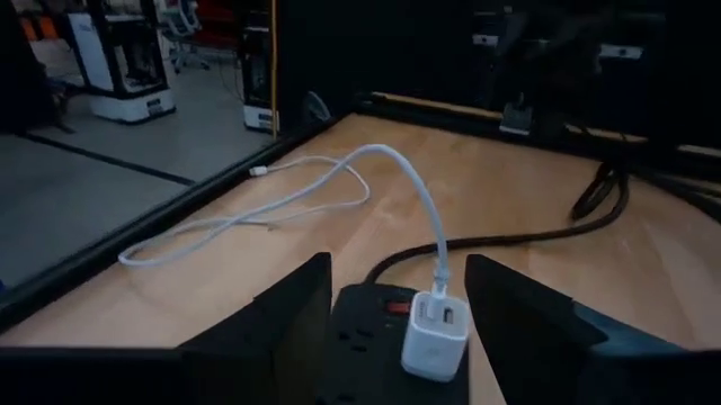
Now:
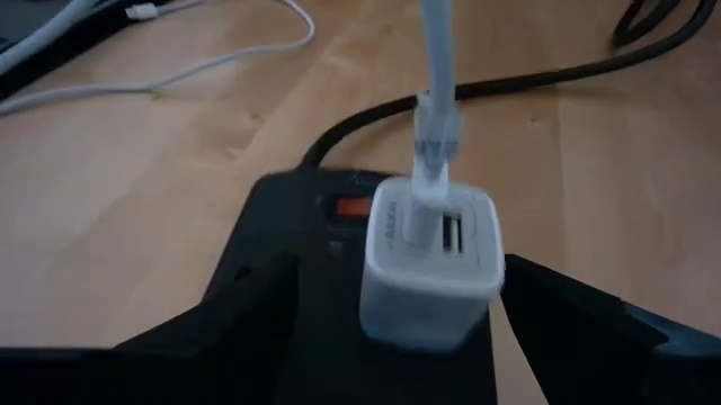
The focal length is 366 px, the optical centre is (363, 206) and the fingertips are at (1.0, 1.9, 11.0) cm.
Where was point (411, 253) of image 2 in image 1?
[430, 322]
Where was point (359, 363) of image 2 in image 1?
[402, 385]
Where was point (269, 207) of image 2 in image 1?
[354, 303]
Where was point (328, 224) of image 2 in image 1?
[384, 314]
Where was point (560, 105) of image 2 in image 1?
[530, 256]
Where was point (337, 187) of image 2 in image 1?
[389, 295]
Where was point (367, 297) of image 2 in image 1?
[410, 346]
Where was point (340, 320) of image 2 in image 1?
[393, 364]
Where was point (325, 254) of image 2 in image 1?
[383, 330]
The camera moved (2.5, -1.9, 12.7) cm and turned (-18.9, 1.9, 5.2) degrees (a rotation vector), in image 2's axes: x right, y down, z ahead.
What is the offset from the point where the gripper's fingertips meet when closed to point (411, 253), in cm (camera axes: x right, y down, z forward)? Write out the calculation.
Match in image 1: (430, 322)
Lens distortion: small
Corrected for the turn = (430, 322) rotated by (18.9, -1.9, -5.2) degrees = (419, 192)
Shift in y = 192 - 253 = -61 px
Pixels from centre = 192 - 206 = -14 px
Depth = (focal length * move down - pixels from centre * move ahead) / shift = (366 * (-1.9) - (-14) * 12.7) / (-61) = (-695.4 - (-177.8)) / (-61) = -517.6 / (-61) = 8.5 cm
Right of the camera = (x - centre x) * depth / focal length = (411 - 363) * 8.5 / 366 = 1.1 cm
Down from the camera = (y - centre y) * depth / focal length = (253 - 206) * 8.5 / 366 = 1.1 cm
From the fingertips = (right, down, depth) - fingertips = (1.1, 1.1, 8.5) - (1.0, 1.9, 11.0) = (0.1, -0.8, -2.5) cm
Would closing now pinch that exact spot? maybe
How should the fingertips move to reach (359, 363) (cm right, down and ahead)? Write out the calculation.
Match in image 1: (402, 385)
Lens distortion: small
Corrected for the turn = (402, 385) rotated by (18.9, -1.9, -5.2) degrees = (396, 249)
Shift in y = 249 - 363 = -114 px
Pixels from centre = 249 - 206 = 43 px
Depth = (focal length * move down - pixels from centre * move ahead) / shift = (366 * (-1.9) - 43 * 12.7) / (-114) = (-695.4 - 546.1) / (-114) = -1241.5 / (-114) = 10.9 cm
Right of the camera = (x - centre x) * depth / focal length = (359 - 363) * 10.9 / 366 = -0.1 cm
Down from the camera = (y - centre y) * depth / focal length = (363 - 206) * 10.9 / 366 = 4.7 cm
From the fingertips = (right, down, depth) - fingertips = (-0.1, 4.7, 10.9) - (1.0, 1.9, 11.0) = (-1.1, 2.8, -0.1) cm
Would closing now pinch that exact spot? no
